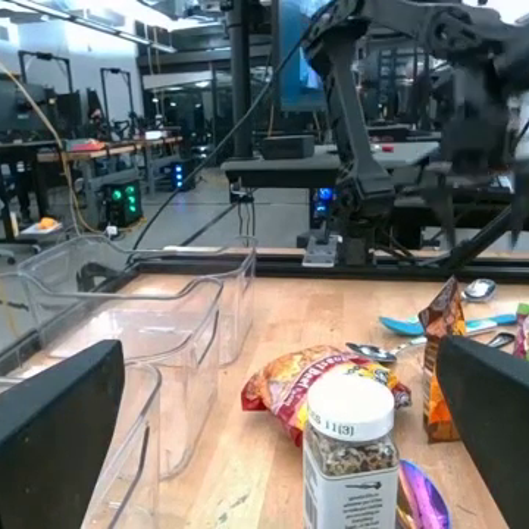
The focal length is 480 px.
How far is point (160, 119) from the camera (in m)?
4.89
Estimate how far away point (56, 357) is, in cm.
54.7
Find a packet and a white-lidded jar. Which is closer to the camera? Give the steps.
Packet: at (276, 387), depth: about 40.7 cm
White-lidded jar: at (351, 454), depth: about 23.9 cm
Compare the depths: 23.9 < 40.7
Closer to the camera: white-lidded jar
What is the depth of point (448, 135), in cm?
50.1
